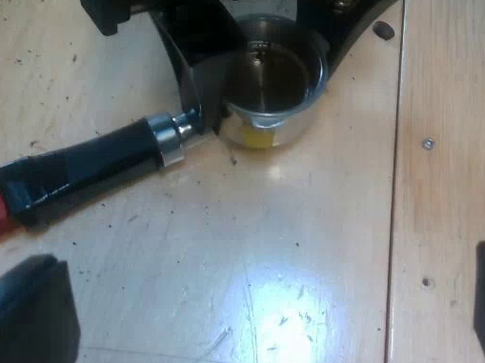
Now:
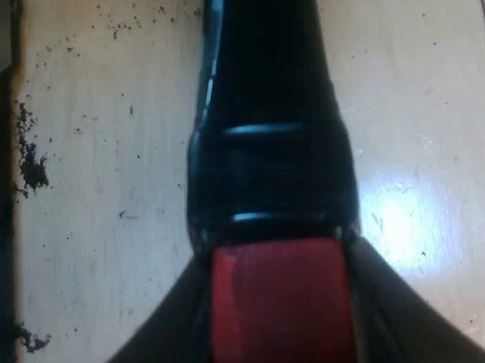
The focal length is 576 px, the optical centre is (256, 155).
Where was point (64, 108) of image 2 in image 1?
[13, 39]
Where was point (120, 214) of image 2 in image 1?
[31, 143]
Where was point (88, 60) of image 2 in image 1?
[50, 7]
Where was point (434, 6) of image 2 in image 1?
[361, 50]
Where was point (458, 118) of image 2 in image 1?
[356, 142]
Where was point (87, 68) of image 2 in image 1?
[47, 13]
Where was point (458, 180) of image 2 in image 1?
[343, 191]
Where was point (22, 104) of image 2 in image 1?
out of view
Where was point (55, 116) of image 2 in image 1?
[2, 44]
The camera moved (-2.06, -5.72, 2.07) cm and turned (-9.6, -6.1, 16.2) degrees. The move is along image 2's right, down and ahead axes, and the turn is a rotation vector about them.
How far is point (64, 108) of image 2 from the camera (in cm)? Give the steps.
In image 1: (13, 39)
Lens distortion: small
Without the rotation = (13, 39) rotated by (9.6, 6.1, -16.2) degrees = (38, 8)
Disparity in y = 8 - 108 = -100 px
Pixels from centre = 8 - 155 = -147 px
Depth = (focal length * move down - pixels from centre * move ahead) / disparity = (576 * (-5.72) - (-147) * 2.07) / (-100) = (-3294.72 - (-304.29)) / (-100) = -2990.43 / (-100) = 29.9 cm
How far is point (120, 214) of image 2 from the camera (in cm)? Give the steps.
In image 1: (31, 143)
Lens distortion: small
Without the rotation = (31, 143) rotated by (9.6, 6.1, -16.2) degrees = (89, 102)
Disparity in y = 102 - 214 = -112 px
Pixels from centre = 102 - 155 = -53 px
Depth = (focal length * move down - pixels from centre * move ahead) / disparity = (576 * (-5.72) - (-53) * 2.07) / (-112) = (-3294.72 - (-109.71)) / (-112) = -3185.01 / (-112) = 28.4 cm
